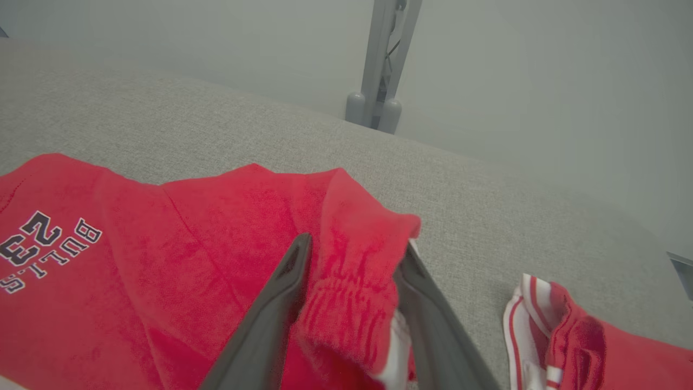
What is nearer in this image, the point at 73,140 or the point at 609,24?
the point at 73,140

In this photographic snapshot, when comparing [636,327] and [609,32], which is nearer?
[636,327]

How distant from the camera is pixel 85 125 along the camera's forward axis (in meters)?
0.270

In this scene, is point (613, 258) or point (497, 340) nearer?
point (497, 340)

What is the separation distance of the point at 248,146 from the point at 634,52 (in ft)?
1.713

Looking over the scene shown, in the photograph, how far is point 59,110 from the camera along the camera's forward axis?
0.278 m

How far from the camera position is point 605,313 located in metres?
0.205

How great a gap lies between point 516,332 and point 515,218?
0.128 metres

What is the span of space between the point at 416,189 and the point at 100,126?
13.20 inches

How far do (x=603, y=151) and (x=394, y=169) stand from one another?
43.1 cm

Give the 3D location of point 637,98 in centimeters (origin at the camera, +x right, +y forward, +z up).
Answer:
(43.4, 37.5, 17.7)

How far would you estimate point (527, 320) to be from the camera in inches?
7.18

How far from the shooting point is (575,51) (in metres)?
0.368

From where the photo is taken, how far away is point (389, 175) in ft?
0.922

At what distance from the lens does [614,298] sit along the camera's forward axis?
21.7 cm

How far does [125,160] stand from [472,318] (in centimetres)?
33.1

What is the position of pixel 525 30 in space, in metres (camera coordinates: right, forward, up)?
(0.258, 0.372, 0.270)

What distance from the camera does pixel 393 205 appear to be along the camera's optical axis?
0.819 ft

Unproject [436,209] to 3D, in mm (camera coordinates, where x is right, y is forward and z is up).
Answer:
(87, 257, 7)

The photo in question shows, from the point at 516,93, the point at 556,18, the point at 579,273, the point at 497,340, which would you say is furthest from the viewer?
the point at 516,93

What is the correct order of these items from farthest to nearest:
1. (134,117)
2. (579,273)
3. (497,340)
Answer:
1. (134,117)
2. (579,273)
3. (497,340)

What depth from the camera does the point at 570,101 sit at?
16.30 inches

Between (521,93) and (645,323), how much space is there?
1.218 feet
